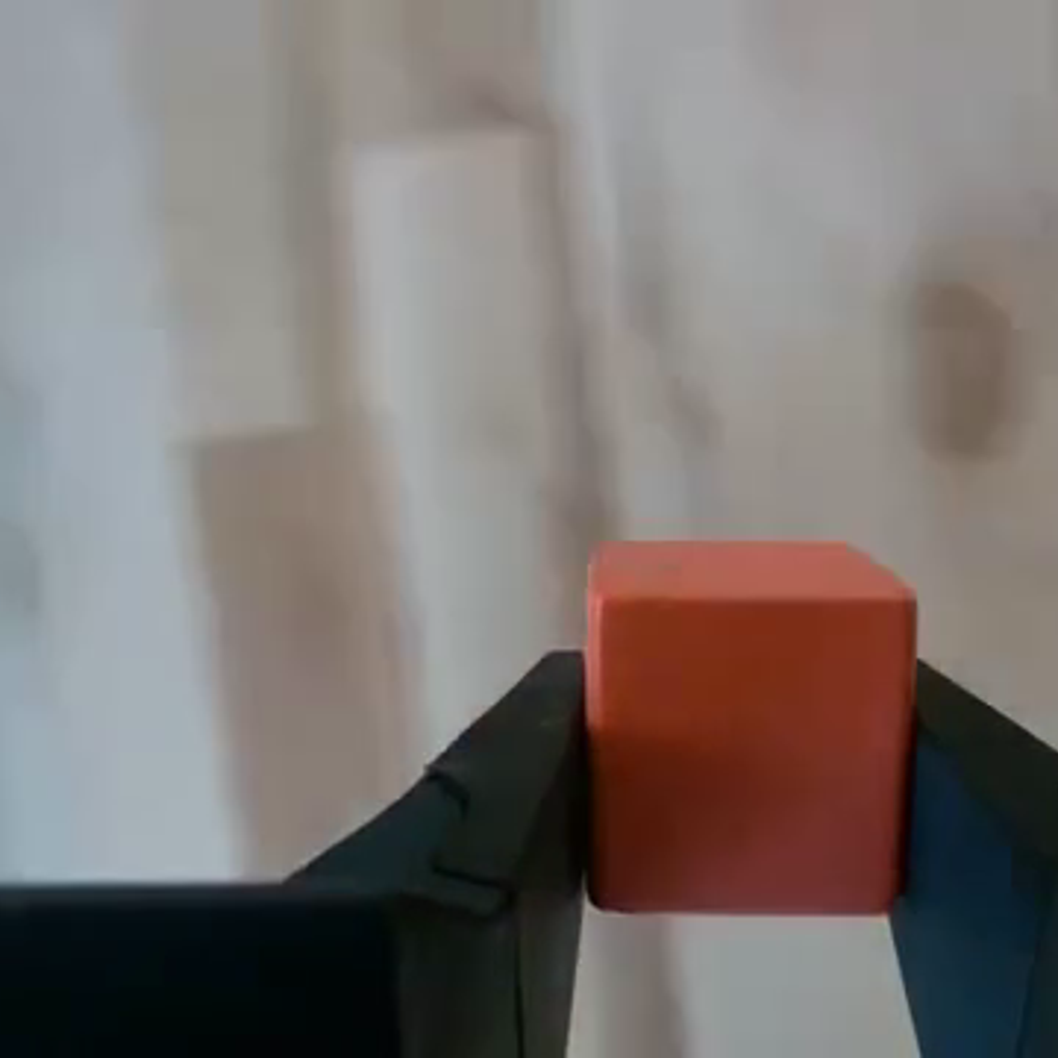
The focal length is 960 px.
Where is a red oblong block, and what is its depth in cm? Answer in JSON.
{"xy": [747, 662], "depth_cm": 8.2}
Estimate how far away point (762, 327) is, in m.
0.169
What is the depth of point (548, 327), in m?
0.174
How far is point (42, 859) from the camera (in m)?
0.199
